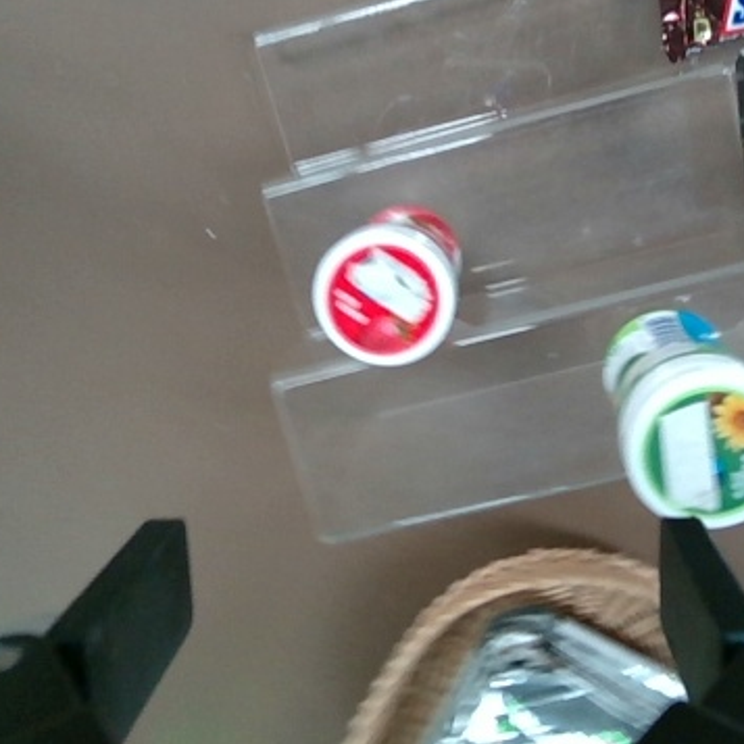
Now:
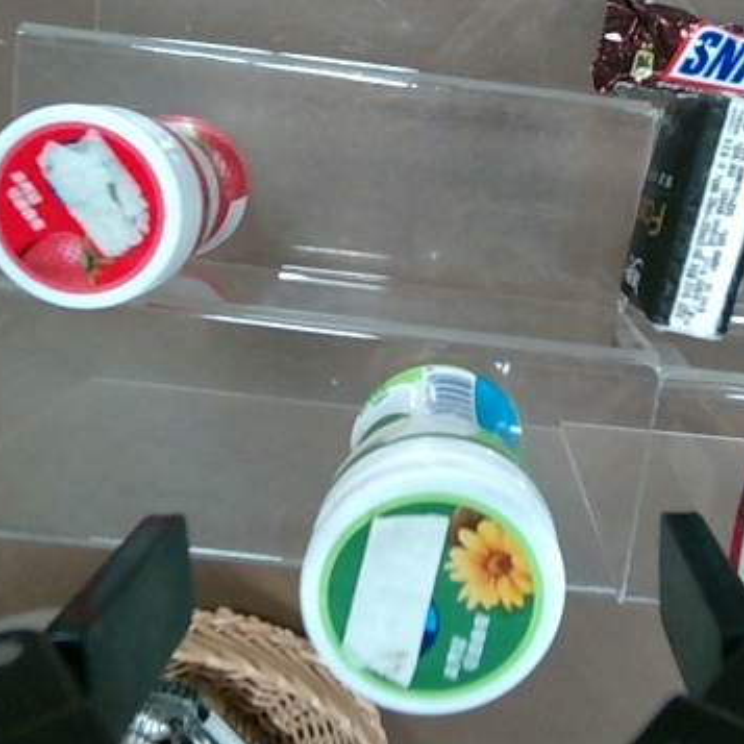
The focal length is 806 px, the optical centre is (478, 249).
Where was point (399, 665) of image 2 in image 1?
[705, 500]
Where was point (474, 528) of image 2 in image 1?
[721, 402]
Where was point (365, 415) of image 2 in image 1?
[611, 365]
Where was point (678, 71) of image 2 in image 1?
[732, 25]
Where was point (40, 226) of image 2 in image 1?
[366, 320]
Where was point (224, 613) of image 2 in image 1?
[536, 552]
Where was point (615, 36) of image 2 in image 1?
[672, 16]
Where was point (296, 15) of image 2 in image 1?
[424, 96]
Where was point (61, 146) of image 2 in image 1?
[359, 265]
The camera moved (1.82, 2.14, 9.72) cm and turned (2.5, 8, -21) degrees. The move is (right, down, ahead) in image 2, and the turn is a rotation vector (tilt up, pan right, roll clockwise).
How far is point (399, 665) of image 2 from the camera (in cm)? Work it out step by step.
Match in image 1: (705, 500)
Lens distortion: small
With the camera's turn undone = (705, 500) rotated by (-2.5, -8, 21) degrees = (483, 577)
Shift in y = 577 - 665 = -88 px
Pixels from centre = 577 - 249 = 328 px
Depth = (focal length × move down - pixels from centre × move ahead) / shift = (806 × 2.14 - 328 × 9.72) / (-88) = (1724.84 - 3188.16) / (-88) = -1463.32 / (-88) = 16.6 cm
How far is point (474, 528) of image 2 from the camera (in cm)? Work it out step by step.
Match in image 1: (721, 402)
Lens distortion: small
With the camera's turn undone = (721, 402) rotated by (-2.5, -8, 21) degrees = (532, 489)
Shift in x = 532 - 474 = 58 px
Pixels from centre = 532 - 478 = 54 px
Depth = (focal length × move right - pixels from centre × move ahead) / shift = (806 × 1.82 - 54 × 9.72) / 58 = (1466.92 - 524.88) / 58 = 942.04 / 58 = 16.2 cm
